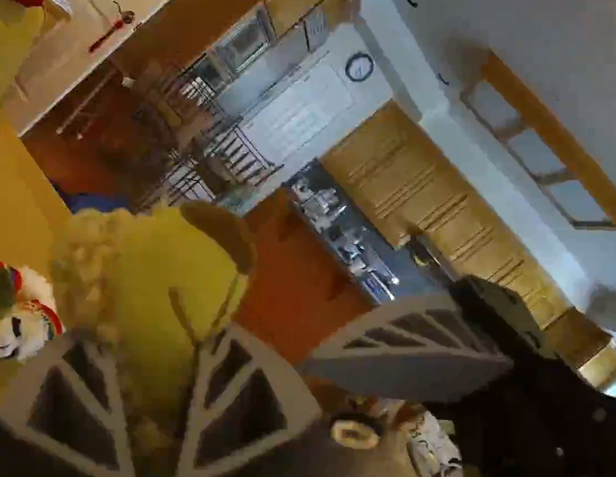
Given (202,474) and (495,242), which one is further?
(495,242)

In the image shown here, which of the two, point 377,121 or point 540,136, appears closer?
point 540,136

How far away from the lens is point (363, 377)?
13.8 cm

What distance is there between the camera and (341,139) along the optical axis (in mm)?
5563

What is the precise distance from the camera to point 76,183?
303.5cm

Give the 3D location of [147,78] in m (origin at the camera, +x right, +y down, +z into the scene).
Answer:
(-1.000, -1.042, 3.363)

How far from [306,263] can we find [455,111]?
2.177 meters

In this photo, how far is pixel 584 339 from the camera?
5.281m

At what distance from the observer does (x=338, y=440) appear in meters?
0.083

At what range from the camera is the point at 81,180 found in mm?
3134

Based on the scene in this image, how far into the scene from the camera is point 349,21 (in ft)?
16.747

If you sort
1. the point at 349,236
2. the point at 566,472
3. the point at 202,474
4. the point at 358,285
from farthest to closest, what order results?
the point at 349,236
the point at 358,285
the point at 566,472
the point at 202,474

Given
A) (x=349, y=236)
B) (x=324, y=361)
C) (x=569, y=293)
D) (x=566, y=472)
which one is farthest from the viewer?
(x=569, y=293)

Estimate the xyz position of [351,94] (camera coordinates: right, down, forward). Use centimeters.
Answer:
(48.4, -139.8, 545.8)

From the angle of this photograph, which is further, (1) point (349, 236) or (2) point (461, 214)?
(2) point (461, 214)

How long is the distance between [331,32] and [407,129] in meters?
1.226

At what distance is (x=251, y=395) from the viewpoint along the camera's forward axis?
97mm

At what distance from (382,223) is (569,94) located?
92.37 inches

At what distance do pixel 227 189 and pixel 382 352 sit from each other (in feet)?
10.940

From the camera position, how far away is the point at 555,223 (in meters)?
5.167

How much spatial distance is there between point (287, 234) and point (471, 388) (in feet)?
14.072

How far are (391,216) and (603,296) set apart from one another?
1.991 m

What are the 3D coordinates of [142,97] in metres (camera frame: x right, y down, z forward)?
(-1.023, -0.908, 3.345)
